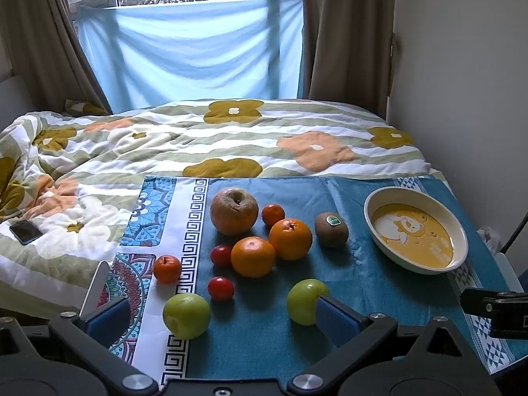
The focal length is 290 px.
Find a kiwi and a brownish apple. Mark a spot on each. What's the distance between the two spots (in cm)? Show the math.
Kiwi: at (331, 229), depth ≈ 39.4 cm
Brownish apple: at (234, 211), depth ≈ 40.1 cm
Gap in the image plane ≈ 14.2 cm
Depth gap = 40.1 − 39.4 = 0.7 cm
Distance = √(gap in the image plane² + depth gap²) = √(14.2² + 0.7²) = 14.2 cm
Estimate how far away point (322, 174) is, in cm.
89.8
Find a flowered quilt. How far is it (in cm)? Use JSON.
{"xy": [189, 143], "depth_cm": 109.3}
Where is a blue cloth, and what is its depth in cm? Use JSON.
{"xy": [267, 345], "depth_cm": 31.1}
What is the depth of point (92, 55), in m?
1.375
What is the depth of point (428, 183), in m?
0.516
